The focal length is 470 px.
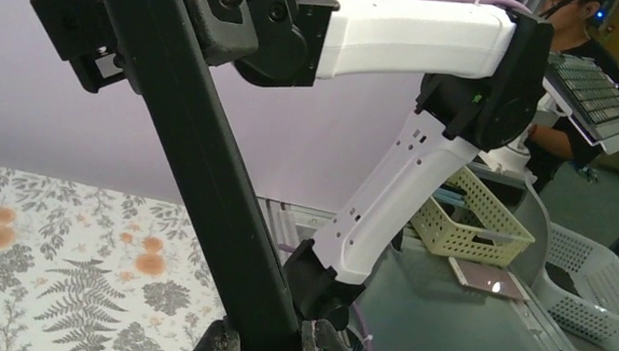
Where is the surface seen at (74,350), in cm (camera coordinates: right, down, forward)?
(-25.2, 18.8, 47.5)

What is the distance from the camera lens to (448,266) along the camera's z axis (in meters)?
0.924

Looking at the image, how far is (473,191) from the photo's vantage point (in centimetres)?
112.3

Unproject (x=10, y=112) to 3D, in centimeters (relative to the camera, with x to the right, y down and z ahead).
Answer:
(-46.2, -9.7, 67.4)

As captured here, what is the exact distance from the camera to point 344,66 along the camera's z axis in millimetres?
332

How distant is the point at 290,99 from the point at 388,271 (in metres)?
0.342

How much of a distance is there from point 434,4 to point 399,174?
0.176 metres

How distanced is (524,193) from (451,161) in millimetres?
811

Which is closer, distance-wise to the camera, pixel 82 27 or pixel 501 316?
pixel 82 27

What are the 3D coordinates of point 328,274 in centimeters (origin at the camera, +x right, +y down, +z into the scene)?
(1.9, 10.8, 51.3)

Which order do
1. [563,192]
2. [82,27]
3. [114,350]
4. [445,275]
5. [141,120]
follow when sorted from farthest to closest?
[563,192] → [445,275] → [141,120] → [114,350] → [82,27]

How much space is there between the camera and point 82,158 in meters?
0.739

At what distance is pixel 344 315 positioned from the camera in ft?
1.734

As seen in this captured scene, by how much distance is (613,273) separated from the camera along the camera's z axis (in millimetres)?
1237

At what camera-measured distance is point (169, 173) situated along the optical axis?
790mm

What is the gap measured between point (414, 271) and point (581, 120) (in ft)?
1.175

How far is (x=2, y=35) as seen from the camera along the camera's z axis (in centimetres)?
61.5

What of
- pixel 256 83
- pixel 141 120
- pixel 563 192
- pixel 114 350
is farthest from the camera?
pixel 563 192

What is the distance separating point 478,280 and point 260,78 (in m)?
0.751

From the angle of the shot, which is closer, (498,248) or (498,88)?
(498,88)

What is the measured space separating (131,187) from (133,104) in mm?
157

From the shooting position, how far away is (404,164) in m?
0.484

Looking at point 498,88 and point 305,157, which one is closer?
point 498,88
